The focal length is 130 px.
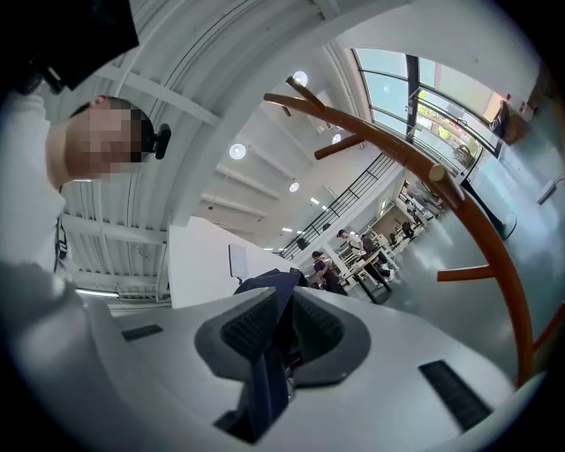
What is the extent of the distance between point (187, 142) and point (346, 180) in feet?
20.566

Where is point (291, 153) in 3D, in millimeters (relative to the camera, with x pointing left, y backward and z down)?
(-395, -5468, -3029)

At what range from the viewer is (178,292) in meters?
1.205

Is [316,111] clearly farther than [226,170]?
No

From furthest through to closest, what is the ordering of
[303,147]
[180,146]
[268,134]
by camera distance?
[303,147] > [268,134] > [180,146]

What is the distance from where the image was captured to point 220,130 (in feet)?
3.701

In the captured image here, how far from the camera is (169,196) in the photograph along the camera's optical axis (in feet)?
5.139

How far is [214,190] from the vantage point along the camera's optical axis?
17.290 feet

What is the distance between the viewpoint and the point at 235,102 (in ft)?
3.260

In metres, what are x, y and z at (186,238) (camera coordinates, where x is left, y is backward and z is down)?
(1.470, -1.774, 0.258)

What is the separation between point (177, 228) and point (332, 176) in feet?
21.152

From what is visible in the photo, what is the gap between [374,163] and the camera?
4945mm

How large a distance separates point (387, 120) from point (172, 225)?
699.8cm

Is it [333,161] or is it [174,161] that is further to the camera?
[333,161]

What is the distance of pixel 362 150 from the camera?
5.329 meters

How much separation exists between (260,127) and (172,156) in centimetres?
387.6

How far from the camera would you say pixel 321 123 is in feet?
13.357
